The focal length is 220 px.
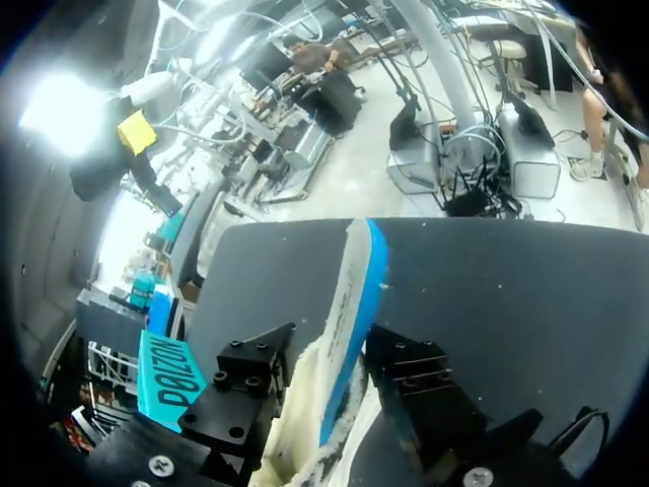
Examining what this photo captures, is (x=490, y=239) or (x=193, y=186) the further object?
(x=193, y=186)

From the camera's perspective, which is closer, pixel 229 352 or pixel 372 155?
pixel 229 352

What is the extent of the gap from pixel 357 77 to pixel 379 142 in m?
2.10

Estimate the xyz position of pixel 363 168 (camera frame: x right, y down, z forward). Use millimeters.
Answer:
(239, -591, 1476)

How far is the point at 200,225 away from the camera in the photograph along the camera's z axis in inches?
40.46

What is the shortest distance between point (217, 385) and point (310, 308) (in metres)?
0.20

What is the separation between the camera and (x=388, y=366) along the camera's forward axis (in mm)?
72

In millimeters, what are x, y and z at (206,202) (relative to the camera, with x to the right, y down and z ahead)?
(-801, -306, 1191)

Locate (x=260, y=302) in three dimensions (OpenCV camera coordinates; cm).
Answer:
(-11.5, 8.6, 32.8)

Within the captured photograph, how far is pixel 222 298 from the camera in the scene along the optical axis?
1.408ft

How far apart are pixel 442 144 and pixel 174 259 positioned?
180.6cm

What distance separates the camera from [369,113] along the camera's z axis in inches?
70.99

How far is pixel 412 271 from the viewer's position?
192mm

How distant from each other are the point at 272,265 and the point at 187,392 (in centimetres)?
31.6

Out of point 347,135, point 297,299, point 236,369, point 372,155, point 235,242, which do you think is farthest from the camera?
point 347,135

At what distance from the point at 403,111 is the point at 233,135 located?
3062 mm

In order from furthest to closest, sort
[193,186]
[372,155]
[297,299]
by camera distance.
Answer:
[193,186] > [372,155] > [297,299]

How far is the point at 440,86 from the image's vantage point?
4.289 ft

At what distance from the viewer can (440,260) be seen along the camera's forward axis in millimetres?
178

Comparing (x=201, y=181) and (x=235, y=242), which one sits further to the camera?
(x=201, y=181)

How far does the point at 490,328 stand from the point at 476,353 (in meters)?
0.02

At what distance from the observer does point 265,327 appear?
0.29 m

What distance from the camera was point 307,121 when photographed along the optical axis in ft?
5.90
